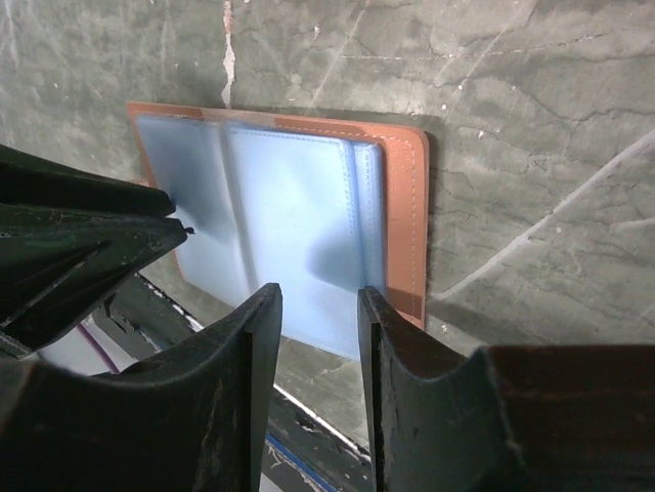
Query: Camera distance of pixel x=279, y=311 in inches?
Result: It's roughly 6.4 inches from the lens.
Query: Which is further into the scene, pixel x=304, y=192 or pixel x=561, y=180?
Result: Pixel x=304, y=192, it's more distant.
Query: How much distance separates the camera from pixel x=432, y=226 in inches?
Result: Around 5.2 inches.
Query: From where the camera is, is pixel x=99, y=204 the more distant one compared to pixel x=495, y=155?
Result: Yes.
Query: What is the distance between the camera and pixel x=202, y=205 in inches?
Result: Looks like 7.5 inches.
Query: Please give distance of pixel x=561, y=180 from pixel x=99, y=204. Measure in inches.
Result: That's roughly 7.4 inches.
